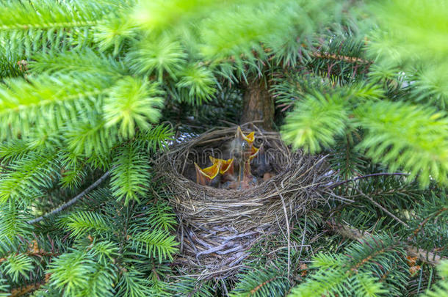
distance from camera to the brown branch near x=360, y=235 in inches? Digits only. 14
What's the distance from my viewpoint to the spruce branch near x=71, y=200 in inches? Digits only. 16
